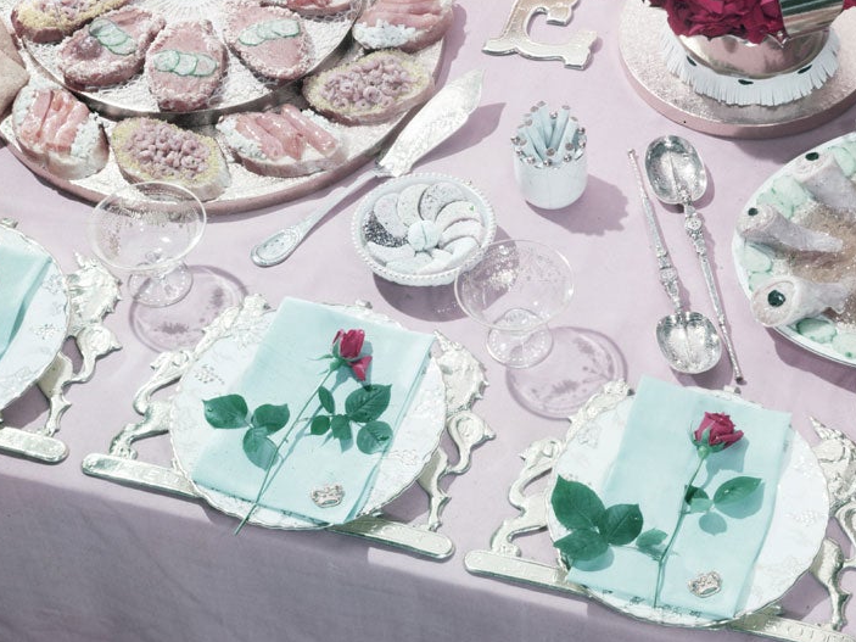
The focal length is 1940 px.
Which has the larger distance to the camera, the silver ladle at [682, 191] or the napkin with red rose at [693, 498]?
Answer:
silver ladle
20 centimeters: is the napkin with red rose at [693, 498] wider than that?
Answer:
no
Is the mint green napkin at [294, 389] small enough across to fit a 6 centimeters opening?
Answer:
no
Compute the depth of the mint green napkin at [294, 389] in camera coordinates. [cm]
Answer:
140.5
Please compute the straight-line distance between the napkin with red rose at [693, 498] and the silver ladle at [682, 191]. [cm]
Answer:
30.5
